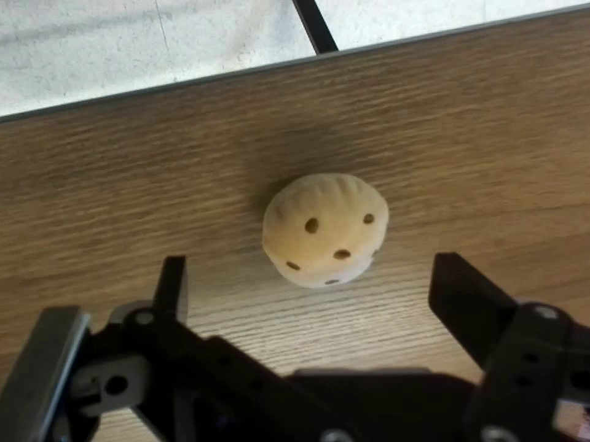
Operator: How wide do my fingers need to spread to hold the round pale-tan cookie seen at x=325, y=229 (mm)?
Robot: 49 millimeters
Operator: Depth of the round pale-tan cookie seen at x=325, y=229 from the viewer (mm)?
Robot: 170 millimeters
